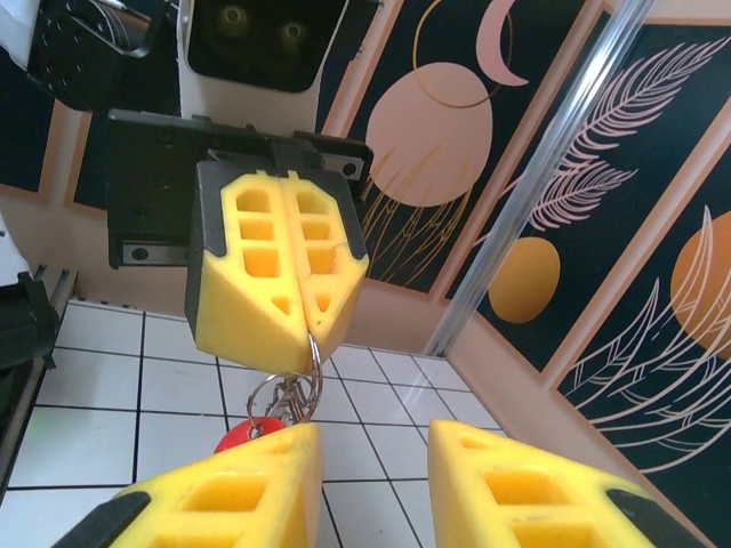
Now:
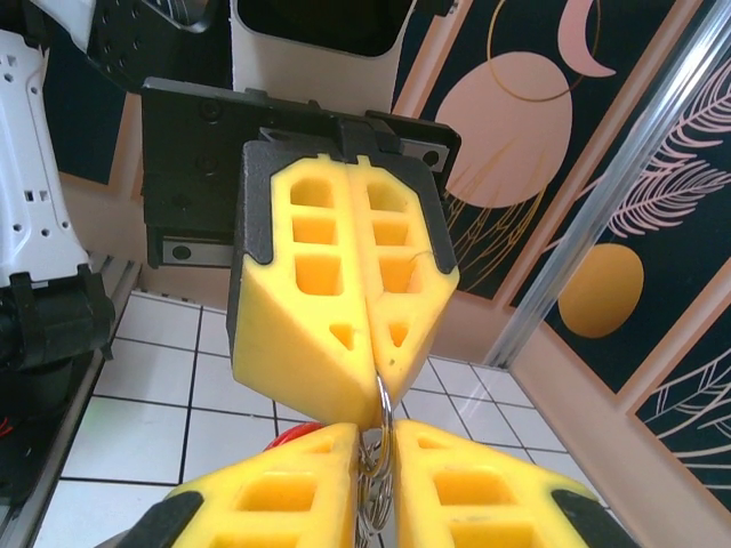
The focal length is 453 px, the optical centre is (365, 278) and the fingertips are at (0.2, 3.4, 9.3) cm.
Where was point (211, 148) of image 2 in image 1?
[166, 167]
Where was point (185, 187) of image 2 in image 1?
[144, 198]
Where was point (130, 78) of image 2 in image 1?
[74, 96]
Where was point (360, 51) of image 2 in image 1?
[285, 88]
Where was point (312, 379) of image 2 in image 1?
[259, 340]
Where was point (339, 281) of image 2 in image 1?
[278, 267]
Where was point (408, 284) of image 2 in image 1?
[330, 268]
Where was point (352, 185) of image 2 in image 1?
[284, 194]
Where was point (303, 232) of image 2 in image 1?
[248, 231]
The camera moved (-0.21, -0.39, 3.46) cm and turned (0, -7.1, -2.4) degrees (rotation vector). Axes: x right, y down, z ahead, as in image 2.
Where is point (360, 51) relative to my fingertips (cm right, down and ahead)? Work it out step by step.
Same point in image 1: (285, 88)
Lens distortion: small
With the camera's turn undone = (285, 88) rotated by (0, 7.1, 2.4) degrees = (350, 88)
Shift in y = 88 - 51 = 37 px
Pixels from centre = 88 - 278 = -190 px
Depth = (focal length * move down - pixels from centre * move ahead) / shift = (453 * (-0.39) - (-190) * 3.46) / 37 = (-176.67 - (-657.4)) / 37 = 480.73 / 37 = 13.0 cm
Right of the camera = (x - centre x) * depth / focal length = (360 - 365) * 13.0 / 453 = -0.1 cm
Down from the camera = (y - centre y) * depth / focal length = (51 - 278) * 13.0 / 453 = -6.5 cm
From the fingertips = (right, down, depth) - fingertips = (-0.1, -6.5, 13.0) - (0.2, 3.4, 9.3) = (-0.3, -9.9, 3.7) cm
Between the fingers? no
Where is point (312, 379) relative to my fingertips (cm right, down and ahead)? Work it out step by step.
Same point in image 1: (259, 340)
Lens distortion: small
With the camera's turn undone = (259, 340) rotated by (0, 7.1, 2.4) degrees = (314, 335)
Shift in y = 335 - 379 = -44 px
Pixels from centre = 335 - 278 = 57 px
Depth = (focal length * move down - pixels from centre * move ahead) / shift = (453 * (-0.39) - 57 * 3.46) / (-44) = (-176.67 - 197.22) / (-44) = -373.89 / (-44) = 8.5 cm
Right of the camera = (x - centre x) * depth / focal length = (312 - 365) * 8.5 / 453 = -1.0 cm
Down from the camera = (y - centre y) * depth / focal length = (379 - 278) * 8.5 / 453 = 1.9 cm
From the fingertips = (right, down, depth) - fingertips = (-1.0, 1.9, 8.5) - (0.2, 3.4, 9.3) = (-1.2, -1.5, -0.8) cm
Between the fingers? maybe
